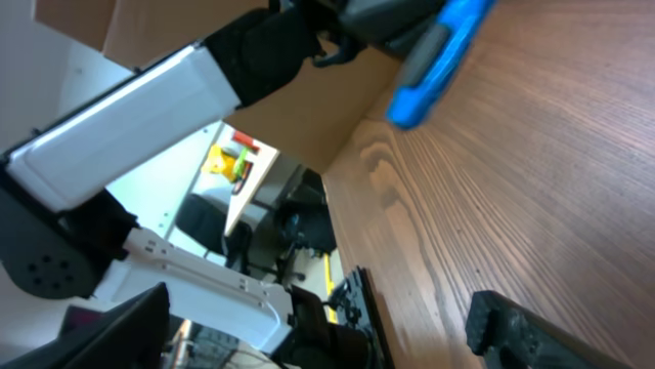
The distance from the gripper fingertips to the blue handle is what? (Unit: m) 0.084
